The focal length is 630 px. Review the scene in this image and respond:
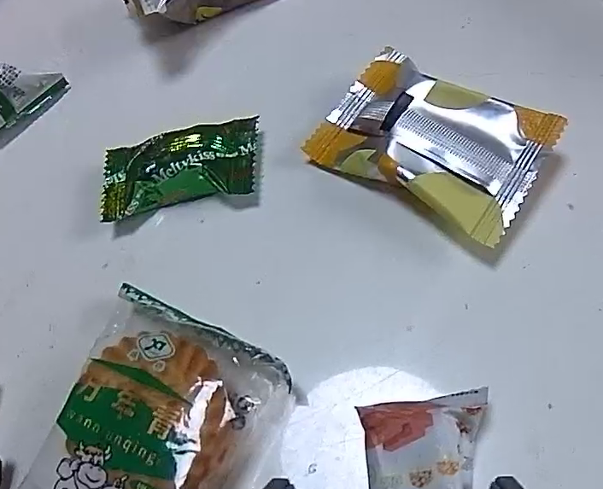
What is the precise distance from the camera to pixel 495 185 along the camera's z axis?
0.626 ft

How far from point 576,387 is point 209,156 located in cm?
14.1

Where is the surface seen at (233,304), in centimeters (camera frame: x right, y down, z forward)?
(-2.2, 1.9, 20.4)

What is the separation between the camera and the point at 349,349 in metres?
0.188

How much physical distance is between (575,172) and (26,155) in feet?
0.730

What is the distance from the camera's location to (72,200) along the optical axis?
9.54 inches

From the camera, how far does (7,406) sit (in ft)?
0.667

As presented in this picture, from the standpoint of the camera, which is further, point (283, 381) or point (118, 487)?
point (283, 381)

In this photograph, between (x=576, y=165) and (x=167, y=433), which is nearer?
(x=167, y=433)

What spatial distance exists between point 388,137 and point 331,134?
0.082 feet

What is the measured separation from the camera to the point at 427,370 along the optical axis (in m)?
0.180

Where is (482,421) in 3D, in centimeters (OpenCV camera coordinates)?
(5.1, 4.9, 16.9)

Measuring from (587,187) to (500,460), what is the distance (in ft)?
0.322

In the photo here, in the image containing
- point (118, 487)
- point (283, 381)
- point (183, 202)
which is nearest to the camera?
point (118, 487)

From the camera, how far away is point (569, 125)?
0.214 metres

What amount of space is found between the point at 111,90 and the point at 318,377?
164mm

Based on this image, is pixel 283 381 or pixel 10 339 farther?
pixel 10 339

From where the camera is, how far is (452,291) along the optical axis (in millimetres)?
191

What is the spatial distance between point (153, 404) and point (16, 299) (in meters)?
0.093

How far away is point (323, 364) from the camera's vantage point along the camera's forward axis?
18.7 cm

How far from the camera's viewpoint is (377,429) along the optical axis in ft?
0.533

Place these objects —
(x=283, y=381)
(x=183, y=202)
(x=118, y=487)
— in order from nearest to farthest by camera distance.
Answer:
1. (x=118, y=487)
2. (x=283, y=381)
3. (x=183, y=202)

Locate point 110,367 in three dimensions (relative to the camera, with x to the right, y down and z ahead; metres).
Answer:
(-0.056, 0.034, 0.177)
